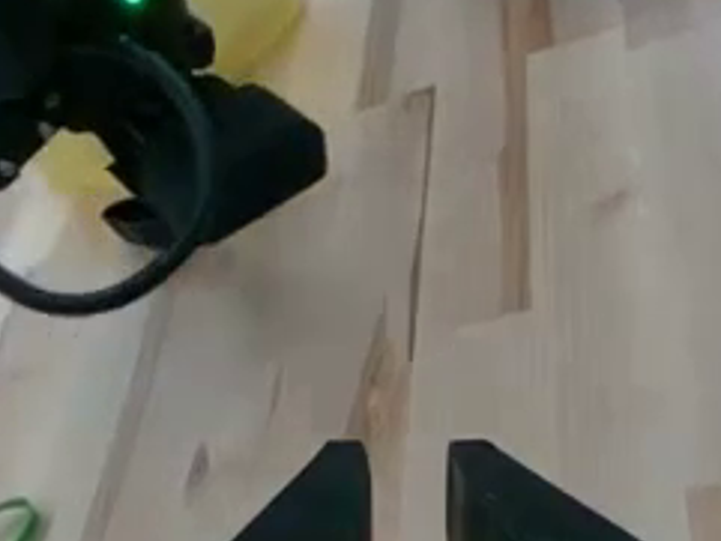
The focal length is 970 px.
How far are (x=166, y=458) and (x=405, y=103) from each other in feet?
0.670

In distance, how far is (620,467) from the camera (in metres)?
0.283

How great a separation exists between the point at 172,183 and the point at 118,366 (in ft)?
0.409

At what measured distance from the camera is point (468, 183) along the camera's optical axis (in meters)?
0.404

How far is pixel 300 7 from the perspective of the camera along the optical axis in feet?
1.908

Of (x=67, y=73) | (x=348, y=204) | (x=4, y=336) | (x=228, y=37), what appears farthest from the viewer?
(x=228, y=37)

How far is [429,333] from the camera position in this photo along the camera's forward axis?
355mm

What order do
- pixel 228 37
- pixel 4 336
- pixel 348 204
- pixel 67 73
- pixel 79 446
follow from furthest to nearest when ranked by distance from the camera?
pixel 228 37, pixel 4 336, pixel 348 204, pixel 79 446, pixel 67 73

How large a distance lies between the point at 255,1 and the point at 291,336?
0.246m

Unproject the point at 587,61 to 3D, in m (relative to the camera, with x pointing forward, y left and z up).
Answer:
(0.425, -0.097, 0.090)

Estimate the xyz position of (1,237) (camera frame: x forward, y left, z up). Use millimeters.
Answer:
(556, 210, 19)

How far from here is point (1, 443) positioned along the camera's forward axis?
42.1 cm

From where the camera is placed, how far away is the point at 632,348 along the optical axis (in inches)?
12.25

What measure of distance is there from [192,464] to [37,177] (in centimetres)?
29.6

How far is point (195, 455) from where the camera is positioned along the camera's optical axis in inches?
14.30

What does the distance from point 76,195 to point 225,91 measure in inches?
9.04

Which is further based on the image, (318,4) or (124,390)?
(318,4)

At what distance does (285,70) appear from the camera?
0.541 metres

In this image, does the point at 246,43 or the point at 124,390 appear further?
the point at 246,43

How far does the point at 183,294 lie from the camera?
43.7 centimetres

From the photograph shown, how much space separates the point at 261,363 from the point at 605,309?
13.5 centimetres

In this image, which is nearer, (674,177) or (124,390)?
(674,177)

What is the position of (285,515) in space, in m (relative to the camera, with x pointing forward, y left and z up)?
(0.084, 0.007, -0.021)
